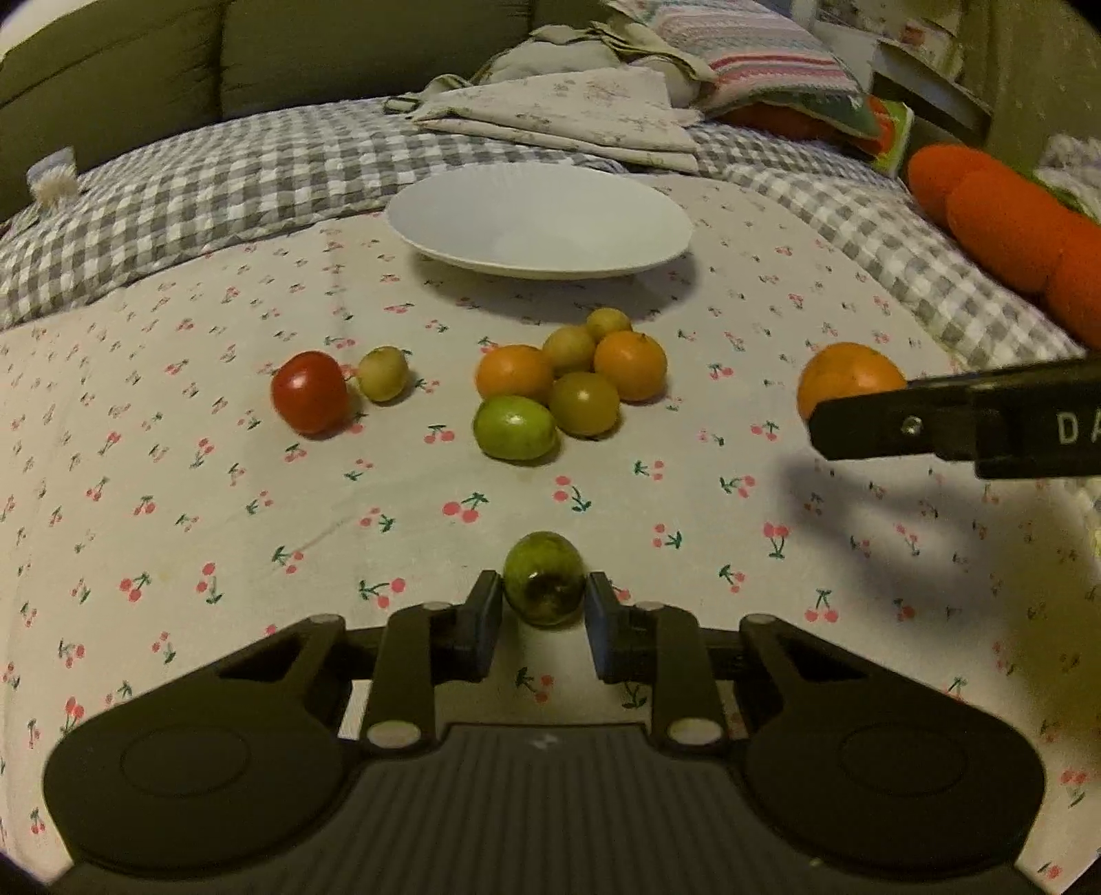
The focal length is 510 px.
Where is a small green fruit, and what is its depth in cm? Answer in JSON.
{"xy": [542, 577], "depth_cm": 14.9}
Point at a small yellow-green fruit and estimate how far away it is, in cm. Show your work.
Position in the image: (381, 374)
Edges: (357, 384), (408, 366)
Apparent size = √((408 - 357)² + (384 - 366)²) = 54 px
Real size ≈ 2.6 cm
Depth = focal length × real size / apparent size = 510 × 2.6 / 54 = 24.6 cm
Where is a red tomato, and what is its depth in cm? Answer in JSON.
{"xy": [310, 391], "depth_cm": 21.4}
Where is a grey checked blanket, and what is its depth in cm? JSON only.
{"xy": [207, 178], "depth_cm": 34.7}
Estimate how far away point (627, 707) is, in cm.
15.2
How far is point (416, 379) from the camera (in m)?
0.258
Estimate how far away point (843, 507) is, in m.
0.213
